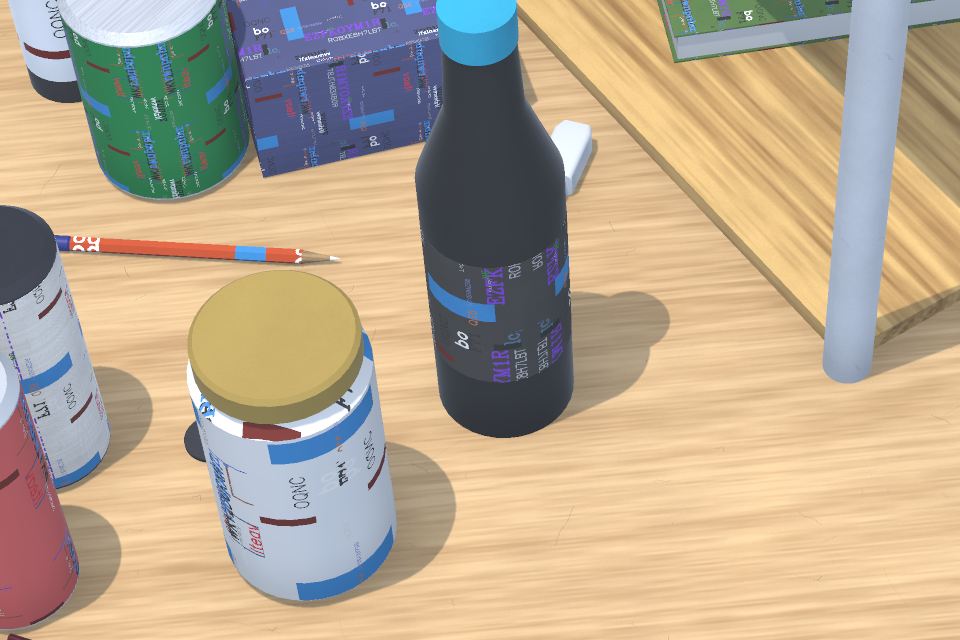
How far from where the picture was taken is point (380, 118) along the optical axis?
3.862 ft

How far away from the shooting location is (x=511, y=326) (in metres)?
1.025

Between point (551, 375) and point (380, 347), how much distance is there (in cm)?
9.5

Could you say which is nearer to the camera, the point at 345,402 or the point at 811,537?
the point at 345,402

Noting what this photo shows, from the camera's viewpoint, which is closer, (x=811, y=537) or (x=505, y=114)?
(x=505, y=114)

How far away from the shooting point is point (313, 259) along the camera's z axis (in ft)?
3.770

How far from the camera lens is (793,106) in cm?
118.6

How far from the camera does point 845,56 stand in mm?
1205

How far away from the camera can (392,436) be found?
108.9 centimetres

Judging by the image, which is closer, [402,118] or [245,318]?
[245,318]

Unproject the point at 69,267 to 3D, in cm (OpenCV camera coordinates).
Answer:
(-19.1, -2.4, 116.0)

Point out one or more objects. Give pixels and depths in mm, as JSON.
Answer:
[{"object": "box", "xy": [335, 77], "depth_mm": 1149}, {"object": "jar", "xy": [292, 433], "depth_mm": 944}]

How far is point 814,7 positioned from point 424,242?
0.289 meters

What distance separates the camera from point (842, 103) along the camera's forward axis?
118.6cm

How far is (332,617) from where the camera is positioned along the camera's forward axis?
1032 mm

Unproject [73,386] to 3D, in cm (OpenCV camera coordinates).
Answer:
(-16.9, 2.8, 103.8)

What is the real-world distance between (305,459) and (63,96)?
0.343 m

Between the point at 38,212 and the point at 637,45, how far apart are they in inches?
11.81
